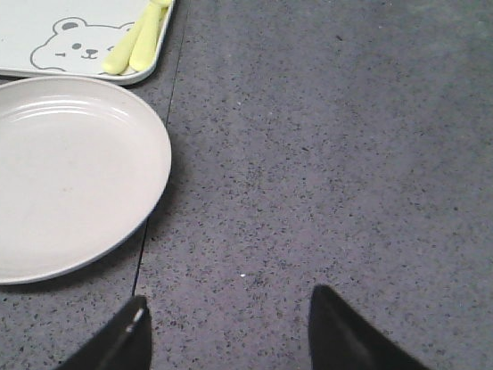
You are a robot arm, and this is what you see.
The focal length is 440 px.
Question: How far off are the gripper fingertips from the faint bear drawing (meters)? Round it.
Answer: 0.41

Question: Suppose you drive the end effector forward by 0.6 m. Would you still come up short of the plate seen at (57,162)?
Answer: No.

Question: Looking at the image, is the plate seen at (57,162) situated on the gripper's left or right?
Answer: left

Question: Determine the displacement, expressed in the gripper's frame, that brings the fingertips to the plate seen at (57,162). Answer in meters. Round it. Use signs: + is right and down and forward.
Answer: -0.14, 0.02, 0.25

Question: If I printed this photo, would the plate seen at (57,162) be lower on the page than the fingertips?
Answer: No.

